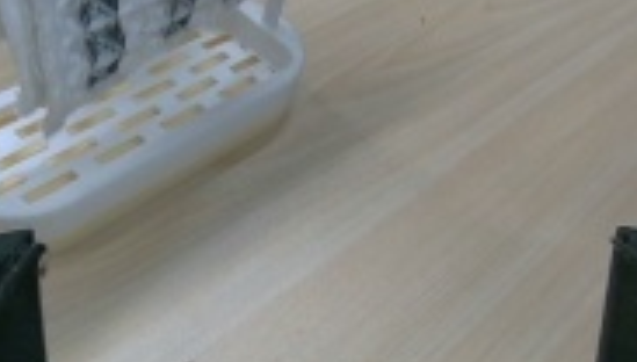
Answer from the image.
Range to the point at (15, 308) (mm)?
I'd estimate 85 mm.
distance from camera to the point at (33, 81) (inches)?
Roughly 7.2 in from the viewpoint.
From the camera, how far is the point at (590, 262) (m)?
The point at (590, 262) sits about 0.324 m away.
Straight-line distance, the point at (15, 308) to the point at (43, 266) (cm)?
Roughly 17.5 cm.
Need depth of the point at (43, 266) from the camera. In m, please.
Around 0.249 m.
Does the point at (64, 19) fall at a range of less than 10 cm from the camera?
No.
